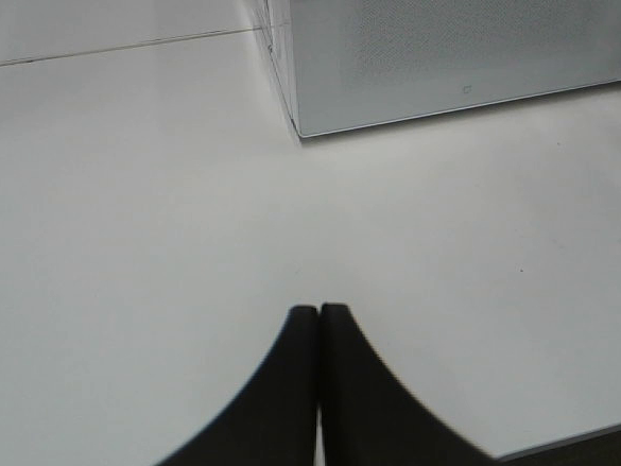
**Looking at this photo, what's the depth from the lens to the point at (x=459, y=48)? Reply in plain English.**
The depth is 45.6cm.

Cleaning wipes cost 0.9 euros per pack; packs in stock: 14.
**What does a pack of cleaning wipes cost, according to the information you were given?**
0.9 euros

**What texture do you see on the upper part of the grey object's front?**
fine dotted mesh

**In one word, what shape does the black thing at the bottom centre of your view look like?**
triangle

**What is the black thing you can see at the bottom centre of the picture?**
my gripper

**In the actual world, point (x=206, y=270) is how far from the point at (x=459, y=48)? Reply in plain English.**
29.1cm

